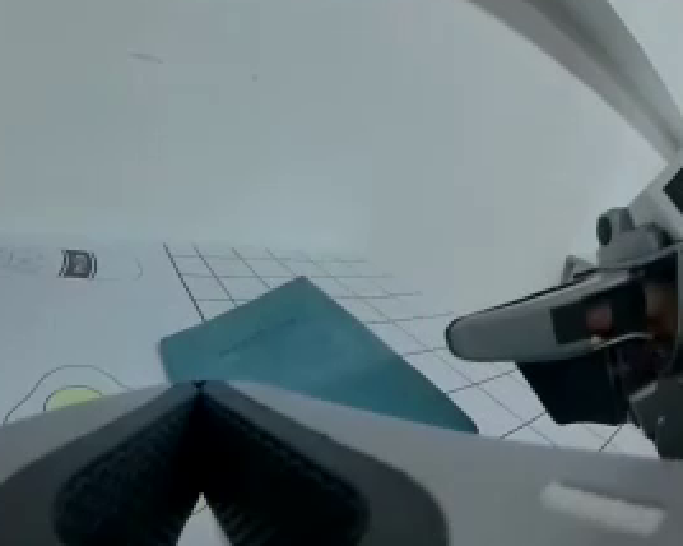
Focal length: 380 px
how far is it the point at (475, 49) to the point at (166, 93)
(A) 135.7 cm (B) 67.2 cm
B

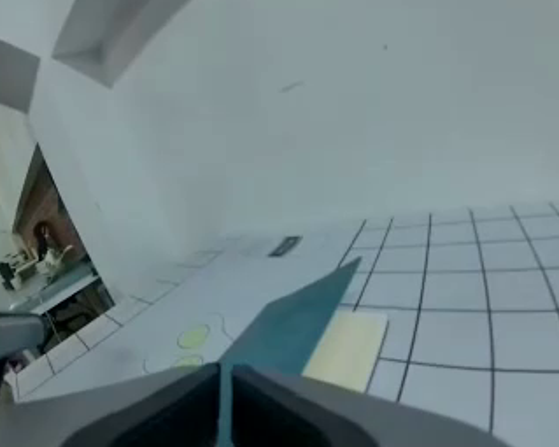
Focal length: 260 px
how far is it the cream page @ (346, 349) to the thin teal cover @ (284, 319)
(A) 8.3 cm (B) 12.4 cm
A

